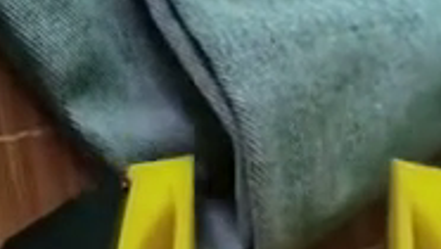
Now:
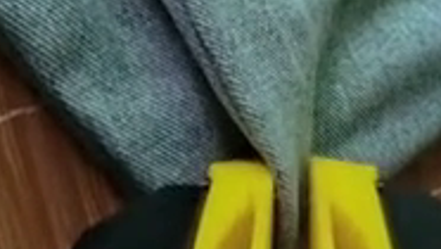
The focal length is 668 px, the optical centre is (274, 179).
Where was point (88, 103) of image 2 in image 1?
[94, 124]
